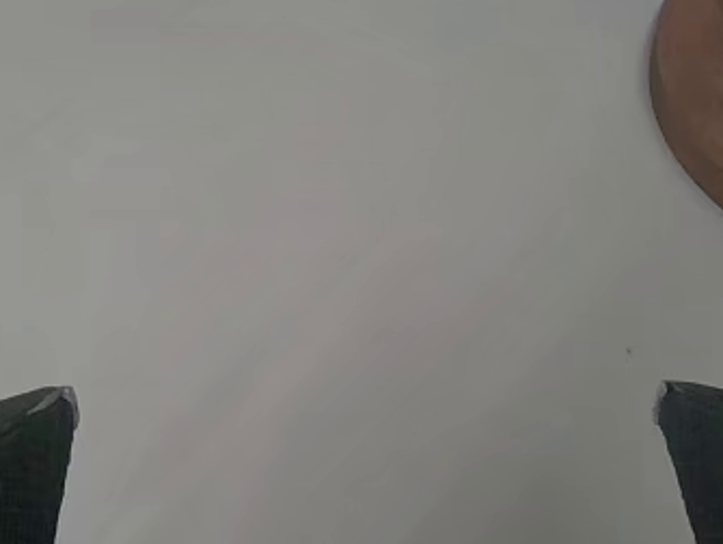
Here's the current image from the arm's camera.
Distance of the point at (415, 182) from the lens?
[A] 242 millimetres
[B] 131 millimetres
[A] 242 millimetres
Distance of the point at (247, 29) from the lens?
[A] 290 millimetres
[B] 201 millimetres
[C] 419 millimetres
[A] 290 millimetres
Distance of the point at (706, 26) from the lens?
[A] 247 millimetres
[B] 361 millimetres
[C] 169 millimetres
[A] 247 millimetres
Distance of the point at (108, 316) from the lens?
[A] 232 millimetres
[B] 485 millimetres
[A] 232 millimetres
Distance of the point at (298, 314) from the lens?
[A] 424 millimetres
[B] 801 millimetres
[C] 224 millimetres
[C] 224 millimetres
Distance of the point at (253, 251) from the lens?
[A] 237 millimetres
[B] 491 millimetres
[A] 237 millimetres
